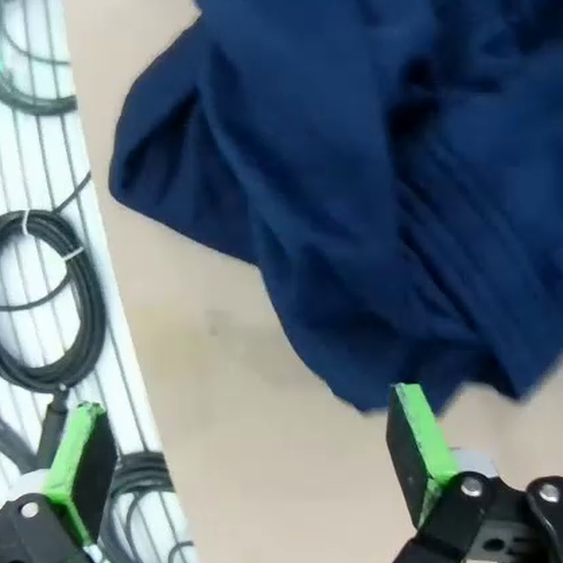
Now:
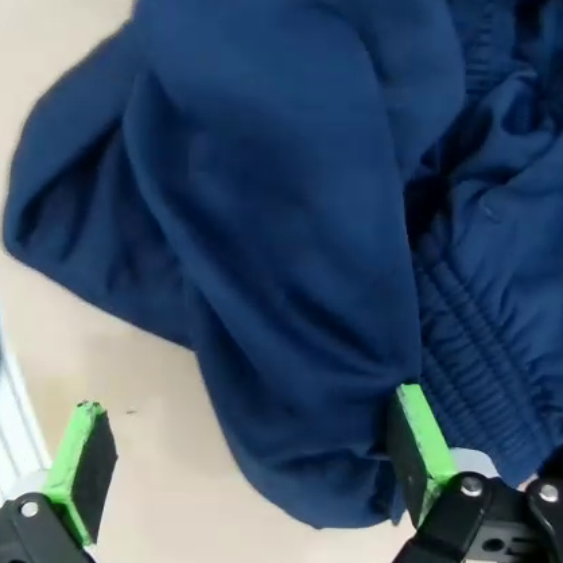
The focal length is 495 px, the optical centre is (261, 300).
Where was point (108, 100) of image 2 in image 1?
[190, 74]
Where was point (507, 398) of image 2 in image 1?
[509, 266]
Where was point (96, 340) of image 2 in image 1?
[184, 267]
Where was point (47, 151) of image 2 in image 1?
[145, 116]
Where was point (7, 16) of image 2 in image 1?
[107, 20]
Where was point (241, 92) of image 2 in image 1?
[274, 40]
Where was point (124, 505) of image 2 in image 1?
[202, 421]
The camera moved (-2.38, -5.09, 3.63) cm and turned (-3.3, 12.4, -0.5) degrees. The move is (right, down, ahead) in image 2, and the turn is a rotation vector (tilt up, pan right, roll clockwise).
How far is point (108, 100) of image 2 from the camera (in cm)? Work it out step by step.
Same point in image 1: (190, 74)
Lens distortion: too large to triangulate
Depth ≈ 18.0 cm
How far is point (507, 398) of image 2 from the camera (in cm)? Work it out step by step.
Same point in image 1: (509, 266)
Lens distortion: too large to triangulate
Depth ≈ 13.7 cm
